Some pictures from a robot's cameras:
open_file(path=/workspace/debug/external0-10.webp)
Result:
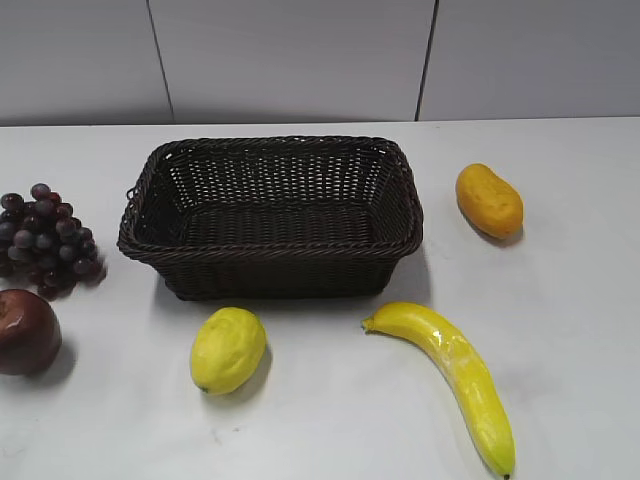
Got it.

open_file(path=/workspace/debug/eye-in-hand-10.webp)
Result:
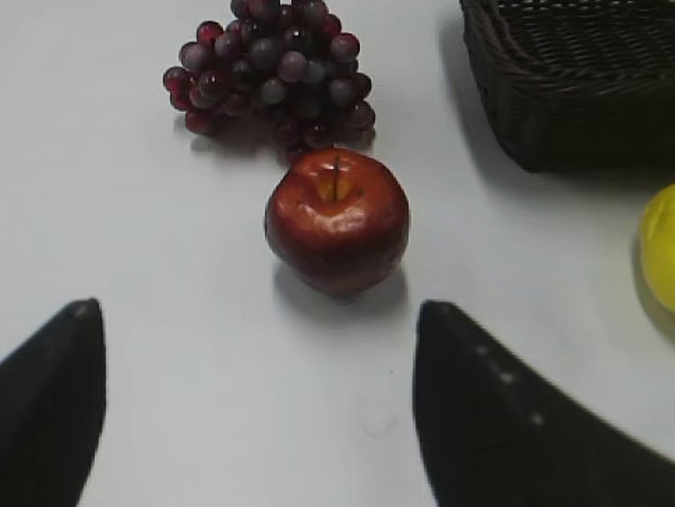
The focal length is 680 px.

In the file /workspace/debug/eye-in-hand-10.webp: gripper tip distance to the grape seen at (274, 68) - 32.9 cm
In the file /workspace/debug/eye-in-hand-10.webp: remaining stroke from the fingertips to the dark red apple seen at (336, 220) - 20.5 cm
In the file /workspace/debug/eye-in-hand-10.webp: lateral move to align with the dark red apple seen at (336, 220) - right by 4.1 cm
